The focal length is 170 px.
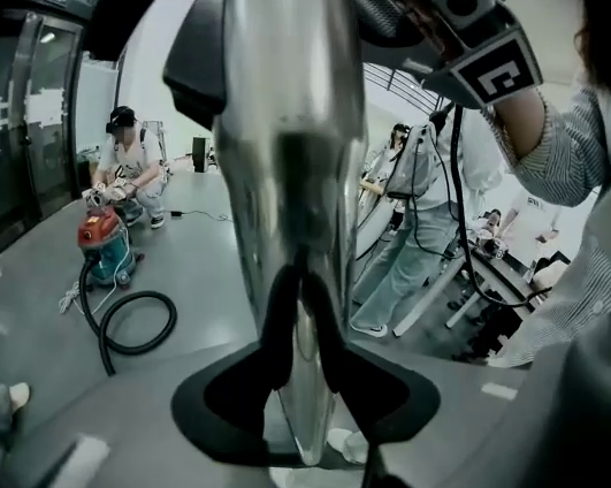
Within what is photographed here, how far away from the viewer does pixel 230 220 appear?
195.1cm

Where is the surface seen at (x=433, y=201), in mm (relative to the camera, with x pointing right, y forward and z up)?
(536, 634, 183)

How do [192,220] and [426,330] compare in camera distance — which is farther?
[192,220]

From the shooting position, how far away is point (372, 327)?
100.5 cm

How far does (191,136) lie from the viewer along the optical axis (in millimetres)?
4237

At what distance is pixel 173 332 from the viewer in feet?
2.364

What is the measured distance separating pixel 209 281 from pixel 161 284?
0.333m

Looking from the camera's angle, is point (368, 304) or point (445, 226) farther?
point (368, 304)

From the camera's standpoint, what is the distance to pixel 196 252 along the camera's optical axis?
1.310 metres

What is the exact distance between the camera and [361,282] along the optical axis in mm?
1229

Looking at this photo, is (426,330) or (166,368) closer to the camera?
(166,368)

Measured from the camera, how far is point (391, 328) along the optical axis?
114.6 centimetres

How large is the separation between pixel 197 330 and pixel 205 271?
1.644 feet

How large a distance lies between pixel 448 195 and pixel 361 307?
759mm

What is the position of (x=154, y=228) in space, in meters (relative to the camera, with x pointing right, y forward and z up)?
(-1.500, 1.414, 0.176)

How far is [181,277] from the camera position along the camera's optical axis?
1045 mm

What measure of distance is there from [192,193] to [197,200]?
340 mm

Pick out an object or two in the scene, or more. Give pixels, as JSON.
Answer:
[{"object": "silver wand", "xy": [282, 170]}]
